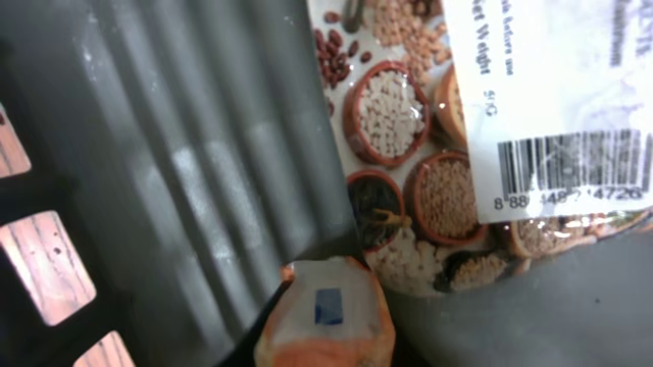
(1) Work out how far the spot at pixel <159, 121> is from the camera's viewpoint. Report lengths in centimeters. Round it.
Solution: ~8 cm
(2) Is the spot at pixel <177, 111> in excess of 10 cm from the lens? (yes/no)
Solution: no
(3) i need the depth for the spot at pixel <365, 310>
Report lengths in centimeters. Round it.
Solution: ~7 cm
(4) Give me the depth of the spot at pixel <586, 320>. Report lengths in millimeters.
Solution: ~89 mm
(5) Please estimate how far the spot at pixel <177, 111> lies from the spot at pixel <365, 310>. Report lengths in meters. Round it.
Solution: ~0.07 m
